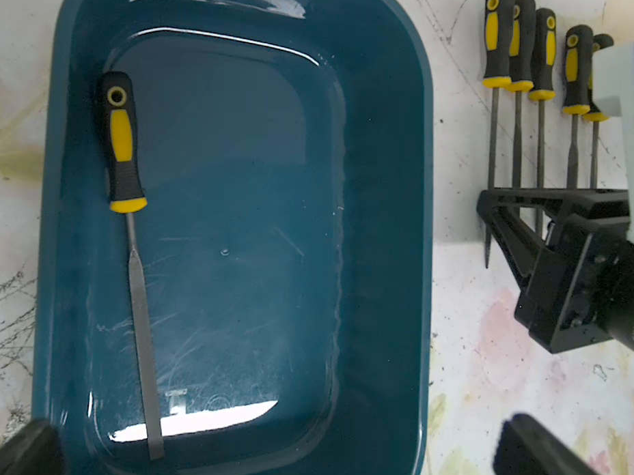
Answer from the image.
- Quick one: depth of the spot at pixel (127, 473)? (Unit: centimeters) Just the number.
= 23.0
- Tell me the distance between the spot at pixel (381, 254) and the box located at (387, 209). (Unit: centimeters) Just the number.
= 2.3
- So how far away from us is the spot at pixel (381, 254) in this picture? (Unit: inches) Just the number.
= 9.9
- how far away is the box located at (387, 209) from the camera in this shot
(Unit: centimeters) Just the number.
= 24.4
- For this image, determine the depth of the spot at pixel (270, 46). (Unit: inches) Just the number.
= 9.7
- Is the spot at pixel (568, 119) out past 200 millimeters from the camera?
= Yes
